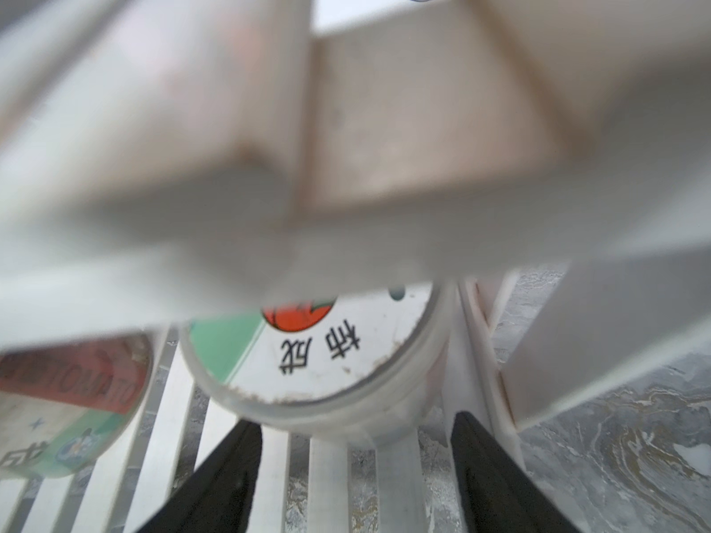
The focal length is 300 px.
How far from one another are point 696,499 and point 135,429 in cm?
35.7

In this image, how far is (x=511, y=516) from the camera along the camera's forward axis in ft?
0.204

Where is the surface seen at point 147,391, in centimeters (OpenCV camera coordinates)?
(-12.6, 7.0, 18.4)

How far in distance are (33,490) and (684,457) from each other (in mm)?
410

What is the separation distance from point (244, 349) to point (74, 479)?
17.5 cm

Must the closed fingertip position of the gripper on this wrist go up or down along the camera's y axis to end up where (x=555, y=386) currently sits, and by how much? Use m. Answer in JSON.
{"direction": "up", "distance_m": 0.019}

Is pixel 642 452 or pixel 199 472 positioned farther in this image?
pixel 642 452

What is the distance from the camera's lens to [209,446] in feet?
0.516

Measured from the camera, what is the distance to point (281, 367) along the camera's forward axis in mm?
71

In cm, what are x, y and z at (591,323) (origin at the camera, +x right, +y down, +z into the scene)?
(4.7, 1.0, 5.9)

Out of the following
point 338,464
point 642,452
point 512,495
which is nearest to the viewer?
point 512,495

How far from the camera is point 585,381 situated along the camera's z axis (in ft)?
0.209

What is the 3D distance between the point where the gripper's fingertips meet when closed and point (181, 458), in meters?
0.124

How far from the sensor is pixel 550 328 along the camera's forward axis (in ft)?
0.253

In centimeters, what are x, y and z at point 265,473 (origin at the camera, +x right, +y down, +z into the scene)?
(-4.3, 9.1, 14.4)

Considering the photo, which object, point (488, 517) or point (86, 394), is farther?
point (86, 394)

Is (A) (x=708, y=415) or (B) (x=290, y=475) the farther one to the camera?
(A) (x=708, y=415)

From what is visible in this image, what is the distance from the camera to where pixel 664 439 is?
21.7 cm

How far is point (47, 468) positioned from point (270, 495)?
0.115m

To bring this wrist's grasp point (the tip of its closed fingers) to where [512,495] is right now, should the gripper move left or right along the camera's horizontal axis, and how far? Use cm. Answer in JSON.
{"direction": "right", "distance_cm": 3.1}

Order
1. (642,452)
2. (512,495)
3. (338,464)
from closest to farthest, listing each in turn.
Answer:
1. (512,495)
2. (338,464)
3. (642,452)

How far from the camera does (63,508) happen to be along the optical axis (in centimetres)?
15.8

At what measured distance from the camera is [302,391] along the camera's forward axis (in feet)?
0.223

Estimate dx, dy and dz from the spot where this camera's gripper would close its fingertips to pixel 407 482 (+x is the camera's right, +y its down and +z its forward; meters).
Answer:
(0.020, 0.036, 0.031)

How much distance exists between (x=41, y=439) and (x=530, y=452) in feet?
0.976

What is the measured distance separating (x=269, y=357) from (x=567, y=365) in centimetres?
7.1

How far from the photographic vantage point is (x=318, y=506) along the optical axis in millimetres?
135
